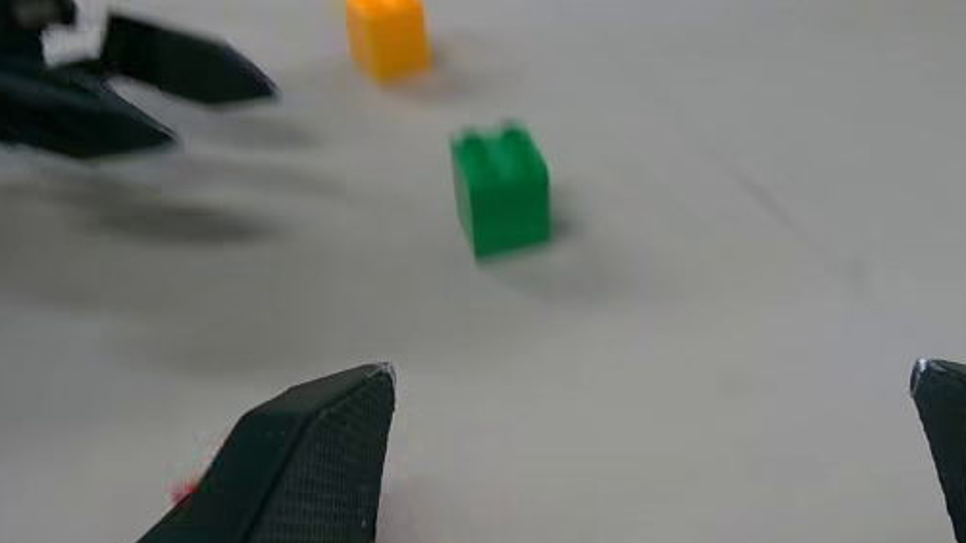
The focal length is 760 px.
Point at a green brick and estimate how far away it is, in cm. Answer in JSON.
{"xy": [501, 172], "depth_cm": 27.0}
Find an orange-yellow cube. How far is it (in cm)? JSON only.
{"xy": [389, 47], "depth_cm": 36.1}
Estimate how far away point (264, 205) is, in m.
0.298
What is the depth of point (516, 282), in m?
0.277
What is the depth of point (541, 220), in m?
0.285
